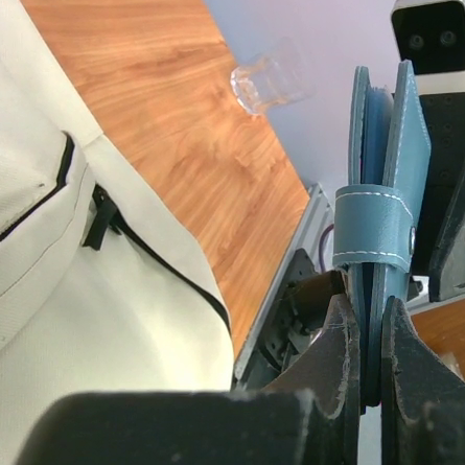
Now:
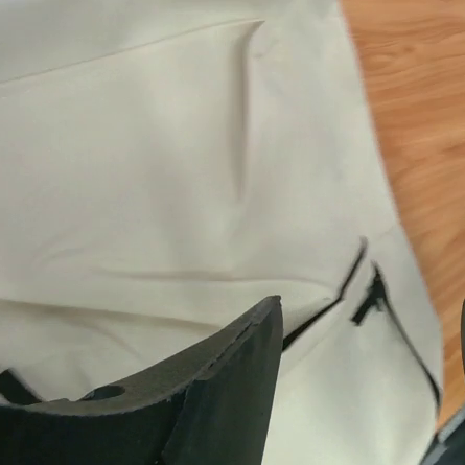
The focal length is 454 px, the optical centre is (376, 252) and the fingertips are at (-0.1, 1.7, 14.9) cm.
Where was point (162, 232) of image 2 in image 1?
out of view
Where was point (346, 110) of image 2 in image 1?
out of view
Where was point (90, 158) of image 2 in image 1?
out of view
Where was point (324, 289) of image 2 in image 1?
[35, 173]
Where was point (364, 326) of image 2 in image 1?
[104, 251]
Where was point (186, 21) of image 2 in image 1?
out of view
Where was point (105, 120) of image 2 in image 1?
out of view
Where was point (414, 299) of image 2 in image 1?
[157, 216]
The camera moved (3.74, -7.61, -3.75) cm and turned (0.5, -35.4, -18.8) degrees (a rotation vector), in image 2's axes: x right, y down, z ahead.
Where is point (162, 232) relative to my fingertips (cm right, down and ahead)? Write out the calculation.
Same point in image 1: out of view, so can't triangulate
Estimated depth ≈ 20.0 cm
Right of the camera = (x - centre x) * depth / focal length = (162 - 376) * 20.0 / 454 = -9.4 cm
Down from the camera = (y - centre y) * depth / focal length = (232 - 252) * 20.0 / 454 = -0.9 cm
Offset = (right, down, depth) - fingertips = (-9.4, -0.9, 20.0) - (-0.1, 1.7, 14.9) = (-9.3, -2.6, 5.1) cm
Between the fingers? no
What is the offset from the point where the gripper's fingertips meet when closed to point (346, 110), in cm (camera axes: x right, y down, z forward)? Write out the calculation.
Same point in image 1: out of view, so can't triangulate
Estimated depth ≈ 32.1 cm
Right of the camera = (x - centre x) * depth / focal length = (346 - 376) * 32.1 / 454 = -2.1 cm
Down from the camera = (y - centre y) * depth / focal length = (110 - 252) * 32.1 / 454 = -10.0 cm
Offset = (right, down, depth) - fingertips = (-2.1, -10.0, 32.1) - (-0.1, 1.7, 14.9) = (-2.0, -11.7, 17.2) cm
Between the fingers? no
